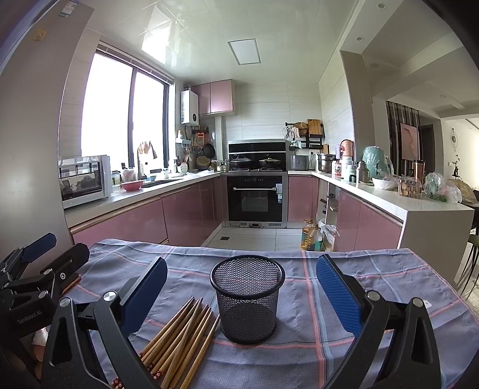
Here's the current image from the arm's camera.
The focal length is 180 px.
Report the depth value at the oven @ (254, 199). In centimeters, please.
250.6cm
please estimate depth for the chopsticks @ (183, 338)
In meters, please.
0.193m
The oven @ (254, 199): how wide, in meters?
0.858m
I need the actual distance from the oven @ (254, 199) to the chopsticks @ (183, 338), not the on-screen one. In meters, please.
2.346m
